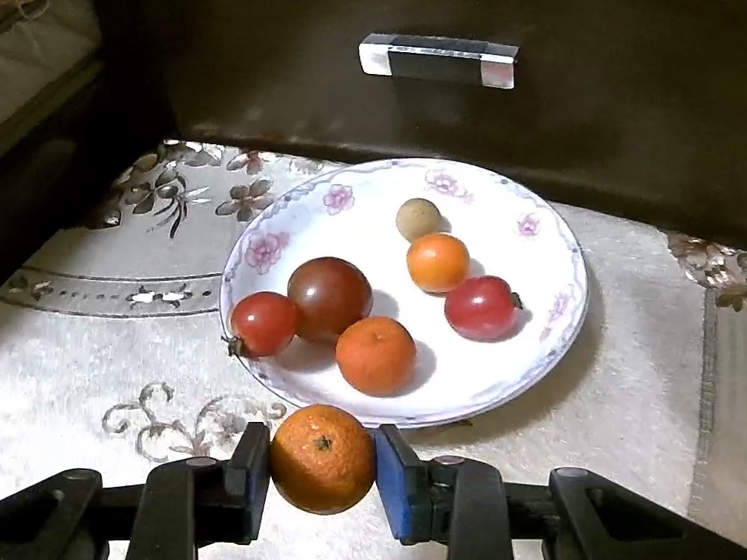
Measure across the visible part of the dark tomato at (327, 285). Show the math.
Actual size ≈ 3.7 cm
Endpoints: (320, 258), (340, 334)
Size in pixels = √((340 − 320)² + (334 − 258)²) = 79 px
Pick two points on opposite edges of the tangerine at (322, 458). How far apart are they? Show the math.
Actual size ≈ 2.8 cm
Endpoints: (319, 404), (326, 515)
Size in pixels = √((326 − 319)² + (515 − 404)²) = 111 px
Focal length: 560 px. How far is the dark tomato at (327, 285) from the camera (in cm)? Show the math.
Distance = focal length × actual size / size in pixels = 560 × 3.7 / 79 = 26.2 cm
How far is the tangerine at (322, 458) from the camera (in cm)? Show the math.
Distance = focal length × actual size / size in pixels = 560 × 2.8 / 111 = 14.1 cm
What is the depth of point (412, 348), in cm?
24.1
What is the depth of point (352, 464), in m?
0.130
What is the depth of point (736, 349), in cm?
23.1
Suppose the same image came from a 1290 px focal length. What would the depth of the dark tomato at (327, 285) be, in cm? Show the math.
Distance = focal length × actual size / size in pixels = 1290 × 3.7 / 79 = 60.4 cm
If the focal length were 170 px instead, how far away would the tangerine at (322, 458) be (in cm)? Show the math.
Distance = focal length × actual size / size in pixels = 170 × 2.8 / 111 = 4.3 cm
